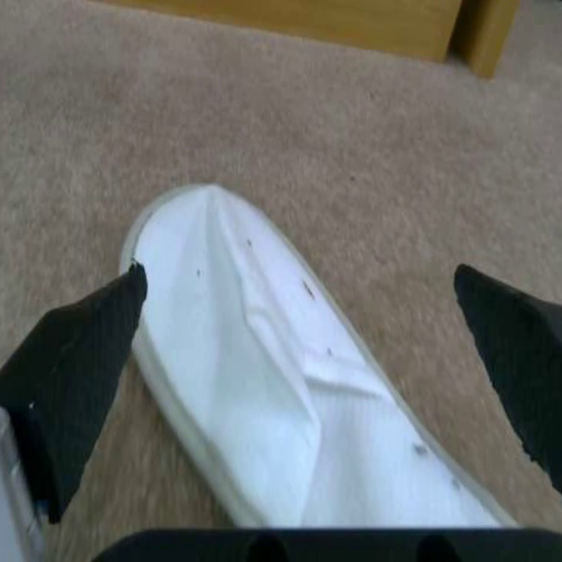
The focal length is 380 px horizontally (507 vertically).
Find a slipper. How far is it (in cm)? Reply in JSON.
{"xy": [282, 408], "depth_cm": 16.5}
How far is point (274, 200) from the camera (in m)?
0.304
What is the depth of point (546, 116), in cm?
50.9
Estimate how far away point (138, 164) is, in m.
0.303
